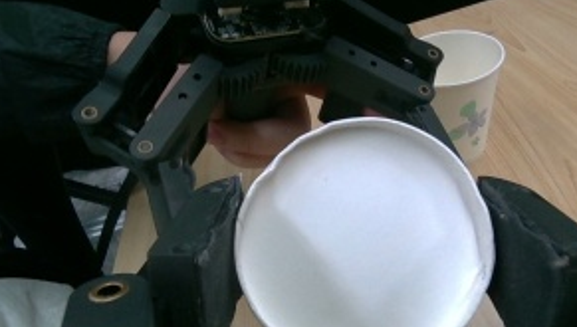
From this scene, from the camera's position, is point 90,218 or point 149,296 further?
point 90,218

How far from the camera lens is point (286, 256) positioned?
8.7 centimetres

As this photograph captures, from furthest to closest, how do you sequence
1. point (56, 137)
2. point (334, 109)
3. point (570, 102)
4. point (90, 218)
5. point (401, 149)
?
point (90, 218) → point (570, 102) → point (56, 137) → point (334, 109) → point (401, 149)

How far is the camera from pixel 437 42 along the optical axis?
1.046ft

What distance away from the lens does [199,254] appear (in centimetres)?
6.9

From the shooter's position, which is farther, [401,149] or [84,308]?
[401,149]

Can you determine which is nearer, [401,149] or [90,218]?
[401,149]

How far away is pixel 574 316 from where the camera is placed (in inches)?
2.58

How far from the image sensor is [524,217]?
0.076 meters

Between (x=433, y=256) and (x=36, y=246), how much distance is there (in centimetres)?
50.6

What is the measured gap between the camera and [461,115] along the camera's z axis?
284 mm

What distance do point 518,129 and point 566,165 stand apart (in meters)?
0.051

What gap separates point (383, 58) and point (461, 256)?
0.126m

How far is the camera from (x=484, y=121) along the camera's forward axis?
11.72 inches

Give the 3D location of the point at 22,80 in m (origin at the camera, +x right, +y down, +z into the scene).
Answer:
(-0.157, -0.049, 0.271)

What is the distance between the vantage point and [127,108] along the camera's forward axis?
0.156m

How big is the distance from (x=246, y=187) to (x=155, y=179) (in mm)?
231

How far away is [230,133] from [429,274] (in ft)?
0.490

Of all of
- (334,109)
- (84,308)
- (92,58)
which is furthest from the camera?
(92,58)

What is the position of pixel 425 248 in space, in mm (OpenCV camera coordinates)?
(27, 17, 83)

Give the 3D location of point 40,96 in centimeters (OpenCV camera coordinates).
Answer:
(-14.9, -4.0, 27.5)

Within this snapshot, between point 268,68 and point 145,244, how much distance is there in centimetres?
23.0

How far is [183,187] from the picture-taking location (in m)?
0.138
